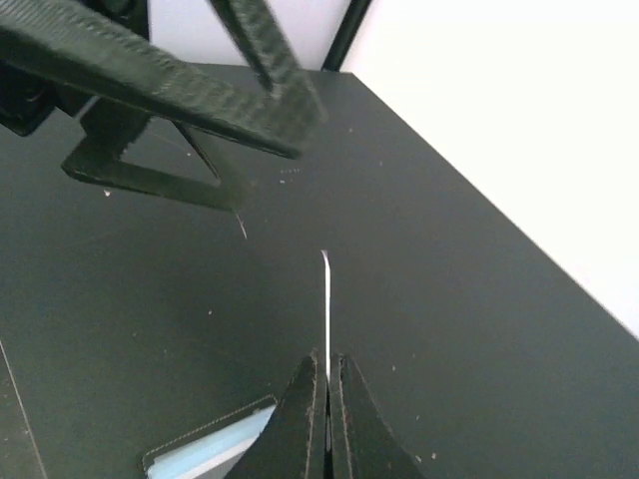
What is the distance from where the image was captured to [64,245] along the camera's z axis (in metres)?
0.320

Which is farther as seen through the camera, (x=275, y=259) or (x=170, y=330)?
(x=275, y=259)

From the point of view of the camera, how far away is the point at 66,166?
0.169 m

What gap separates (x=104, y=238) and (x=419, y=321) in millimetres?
323

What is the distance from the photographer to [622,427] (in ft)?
1.445

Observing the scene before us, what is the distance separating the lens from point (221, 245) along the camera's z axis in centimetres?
38.6

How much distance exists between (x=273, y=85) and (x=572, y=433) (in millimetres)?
478

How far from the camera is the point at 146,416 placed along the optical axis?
262mm

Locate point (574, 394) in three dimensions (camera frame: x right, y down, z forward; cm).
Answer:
(29.9, 17.7, 44.5)

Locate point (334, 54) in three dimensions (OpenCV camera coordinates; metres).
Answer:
(0.042, -0.404, 0.843)

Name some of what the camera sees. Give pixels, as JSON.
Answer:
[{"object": "credit card", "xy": [325, 299]}]

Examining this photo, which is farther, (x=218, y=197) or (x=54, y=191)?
(x=54, y=191)

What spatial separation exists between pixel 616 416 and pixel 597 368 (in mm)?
63

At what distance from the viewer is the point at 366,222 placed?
50.8 centimetres

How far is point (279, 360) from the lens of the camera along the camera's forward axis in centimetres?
32.9

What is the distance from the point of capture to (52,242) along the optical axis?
318mm

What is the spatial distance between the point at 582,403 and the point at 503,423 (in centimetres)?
13.7

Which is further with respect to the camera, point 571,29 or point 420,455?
point 571,29
